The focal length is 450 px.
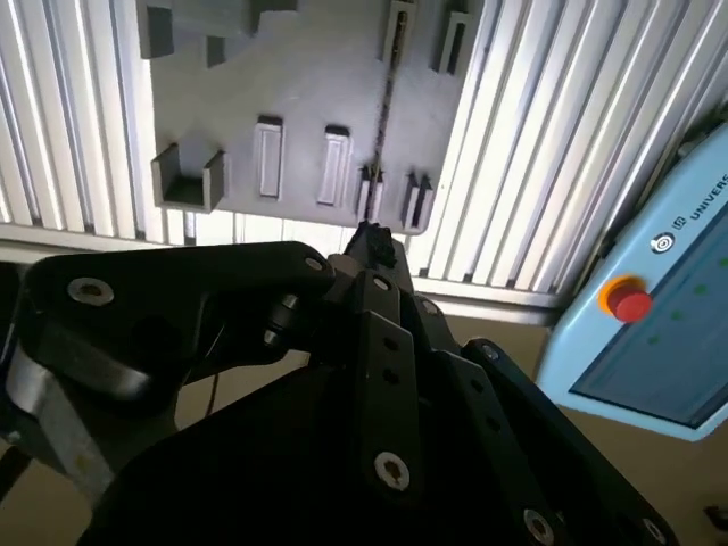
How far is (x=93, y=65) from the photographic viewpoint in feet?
0.981

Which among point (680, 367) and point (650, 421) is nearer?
point (680, 367)

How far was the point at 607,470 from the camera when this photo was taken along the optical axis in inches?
3.49

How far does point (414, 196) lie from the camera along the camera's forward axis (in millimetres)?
323

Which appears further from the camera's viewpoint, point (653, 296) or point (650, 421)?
point (650, 421)

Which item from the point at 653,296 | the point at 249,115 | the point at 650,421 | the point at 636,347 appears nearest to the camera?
the point at 249,115

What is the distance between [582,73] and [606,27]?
0.096 ft

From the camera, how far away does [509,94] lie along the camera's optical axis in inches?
12.40

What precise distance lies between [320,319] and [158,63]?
0.271 meters

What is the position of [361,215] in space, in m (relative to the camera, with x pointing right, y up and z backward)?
(-0.001, 0.041, -0.328)

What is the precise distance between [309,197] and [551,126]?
185 mm

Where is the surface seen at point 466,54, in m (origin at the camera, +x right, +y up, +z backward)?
(0.067, 0.140, -0.286)

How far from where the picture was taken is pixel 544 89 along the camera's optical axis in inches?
12.34

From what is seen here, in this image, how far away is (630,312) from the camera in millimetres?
343

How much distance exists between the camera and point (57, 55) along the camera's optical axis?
0.295 m

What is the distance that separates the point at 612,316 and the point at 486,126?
0.189 meters

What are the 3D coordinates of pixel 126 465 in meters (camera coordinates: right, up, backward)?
(-0.029, -0.024, -0.056)

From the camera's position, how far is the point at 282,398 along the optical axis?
0.251 feet

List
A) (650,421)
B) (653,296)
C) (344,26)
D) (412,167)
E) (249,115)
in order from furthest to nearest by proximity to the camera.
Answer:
(650,421) > (653,296) > (412,167) > (249,115) > (344,26)

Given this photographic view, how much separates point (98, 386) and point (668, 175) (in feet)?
1.219

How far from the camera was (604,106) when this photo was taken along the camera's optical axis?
1.056ft

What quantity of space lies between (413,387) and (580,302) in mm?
329

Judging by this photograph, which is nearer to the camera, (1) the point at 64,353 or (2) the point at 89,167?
(1) the point at 64,353
